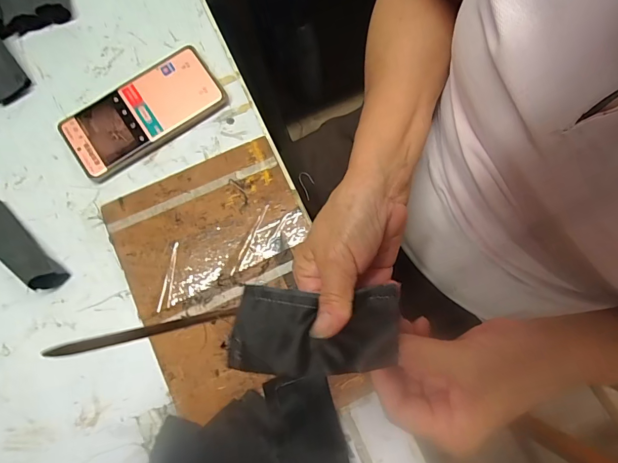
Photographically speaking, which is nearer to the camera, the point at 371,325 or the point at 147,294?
the point at 371,325

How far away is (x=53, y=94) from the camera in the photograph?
0.44 m

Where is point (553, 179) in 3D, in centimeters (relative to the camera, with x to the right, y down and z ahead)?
(14.7, -3.1, 21.6)

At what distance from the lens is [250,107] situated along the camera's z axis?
1.370ft

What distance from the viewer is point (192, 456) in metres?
0.34

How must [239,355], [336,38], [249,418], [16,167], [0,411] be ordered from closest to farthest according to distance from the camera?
[239,355]
[249,418]
[0,411]
[16,167]
[336,38]

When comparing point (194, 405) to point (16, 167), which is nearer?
point (194, 405)

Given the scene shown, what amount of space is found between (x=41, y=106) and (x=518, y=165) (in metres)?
0.47

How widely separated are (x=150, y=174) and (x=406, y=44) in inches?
11.14

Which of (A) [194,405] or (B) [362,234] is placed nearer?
(B) [362,234]

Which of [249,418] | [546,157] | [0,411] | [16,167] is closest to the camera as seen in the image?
[546,157]

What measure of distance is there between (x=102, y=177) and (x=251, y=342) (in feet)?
0.86

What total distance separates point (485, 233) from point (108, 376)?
36.6cm

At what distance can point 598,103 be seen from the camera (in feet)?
0.59

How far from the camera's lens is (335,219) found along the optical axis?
238 mm

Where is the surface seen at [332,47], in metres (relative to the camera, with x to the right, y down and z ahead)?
(0.057, -0.418, 0.864)

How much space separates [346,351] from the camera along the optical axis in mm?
221

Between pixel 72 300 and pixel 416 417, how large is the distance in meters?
0.35

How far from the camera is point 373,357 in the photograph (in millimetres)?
213

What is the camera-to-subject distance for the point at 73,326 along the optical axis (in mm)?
392

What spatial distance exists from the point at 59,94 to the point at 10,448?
349 millimetres

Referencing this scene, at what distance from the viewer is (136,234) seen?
1.283 ft

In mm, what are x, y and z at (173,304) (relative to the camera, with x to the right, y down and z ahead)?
(-125, 69, 375)
